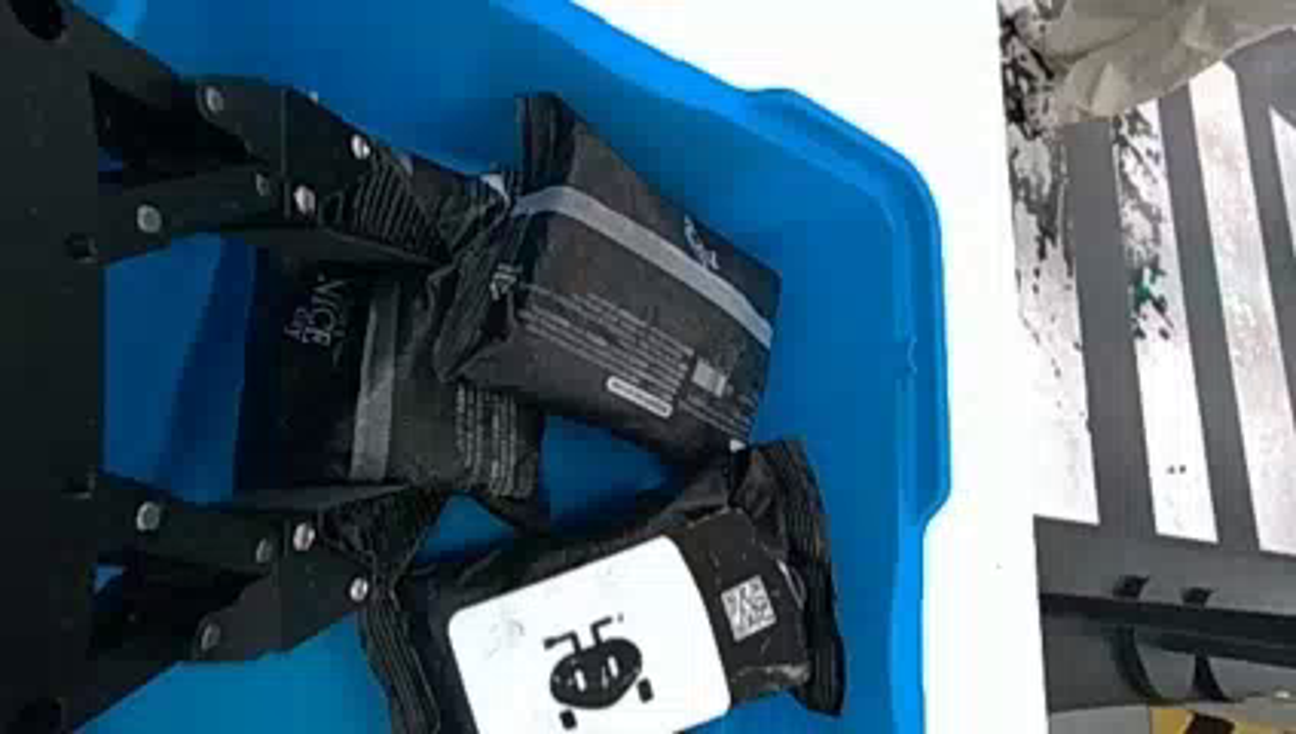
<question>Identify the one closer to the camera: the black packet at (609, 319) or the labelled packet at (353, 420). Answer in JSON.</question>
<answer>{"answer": "labelled packet"}</answer>
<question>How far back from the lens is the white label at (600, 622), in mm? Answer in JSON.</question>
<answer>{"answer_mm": 170}</answer>
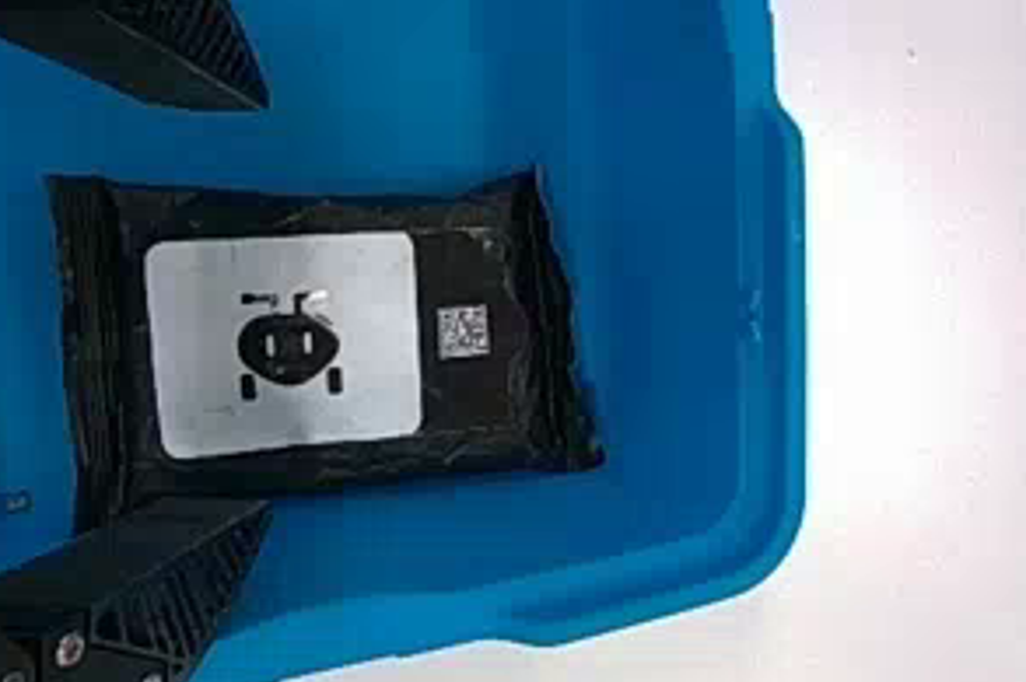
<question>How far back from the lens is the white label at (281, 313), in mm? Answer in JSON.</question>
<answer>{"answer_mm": 203}</answer>
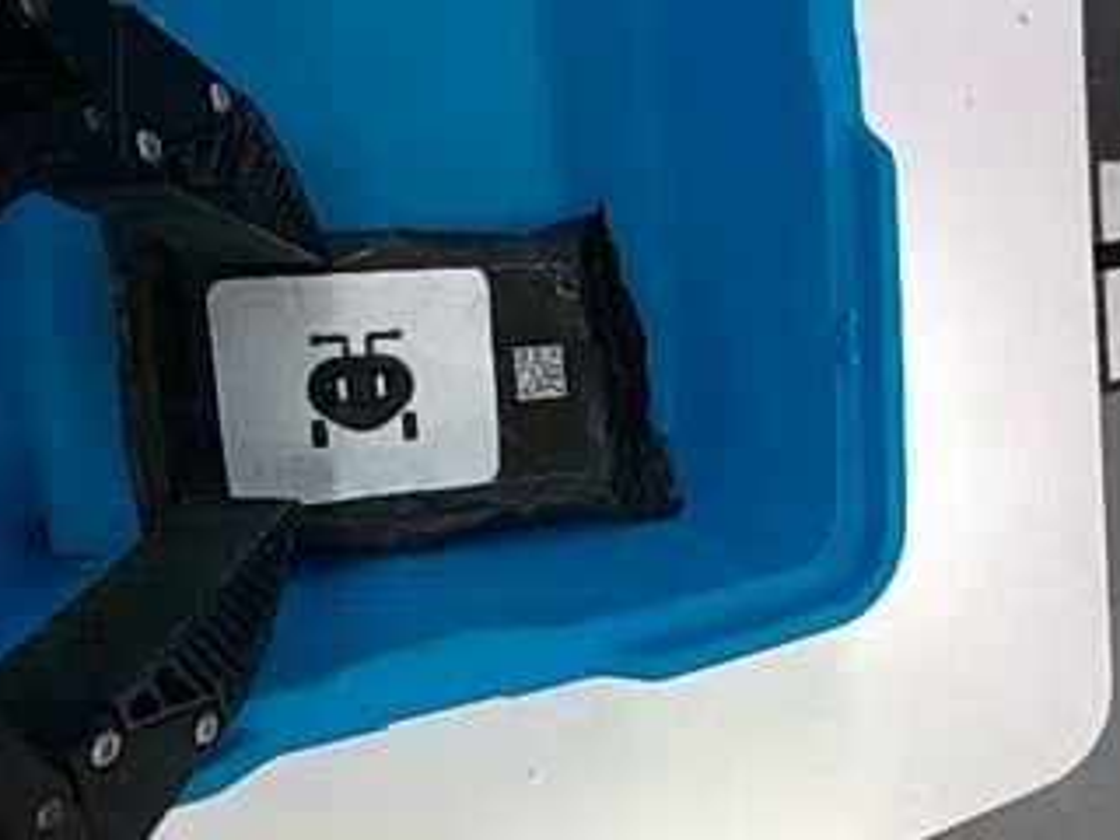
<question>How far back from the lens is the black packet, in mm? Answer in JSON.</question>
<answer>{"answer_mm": 218}</answer>
